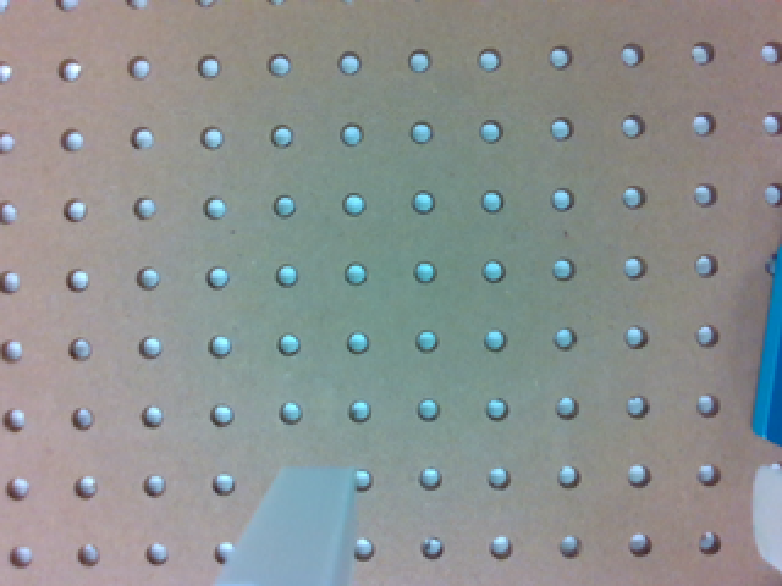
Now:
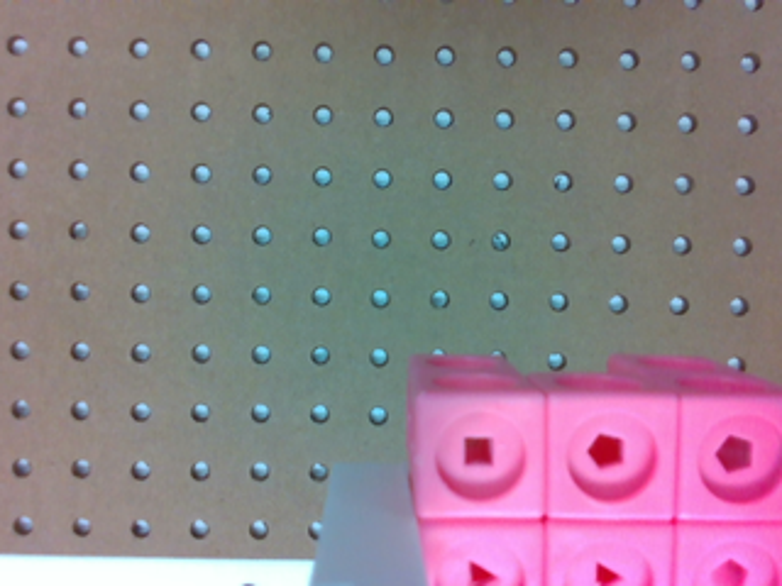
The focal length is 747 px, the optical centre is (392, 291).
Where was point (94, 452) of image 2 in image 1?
out of view
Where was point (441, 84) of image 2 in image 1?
[287, 444]
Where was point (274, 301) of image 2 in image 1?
out of view
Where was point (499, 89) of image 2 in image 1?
[354, 446]
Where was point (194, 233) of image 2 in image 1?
out of view
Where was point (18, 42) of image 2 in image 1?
out of view
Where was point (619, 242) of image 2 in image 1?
out of view
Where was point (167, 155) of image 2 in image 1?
out of view
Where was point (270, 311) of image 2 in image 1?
out of view
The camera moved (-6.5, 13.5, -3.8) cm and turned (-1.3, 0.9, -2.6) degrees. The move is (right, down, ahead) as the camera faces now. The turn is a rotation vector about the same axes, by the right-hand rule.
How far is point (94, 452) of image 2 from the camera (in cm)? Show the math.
Same point in image 1: out of view, so can't triangulate
Depth ≈ 32.2 cm
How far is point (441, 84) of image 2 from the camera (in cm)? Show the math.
Same point in image 1: (287, 444)
Lens distortion: small
Corrected for the turn = (287, 444) rotated by (1.3, -0.9, 2.6) degrees = (269, 422)
Shift in y = 422 − 84 = 338 px
Pixels from centre = 422 − 291 = 131 px
Depth = (focal length × move down − pixels from centre × move ahead) ÷ shift = (747 × 13.5 − 131 × (-3.8)) ÷ 338 = (10084.5 − (-497.8)) ÷ 338 = 10582.3 ÷ 338 = 31.3 cm
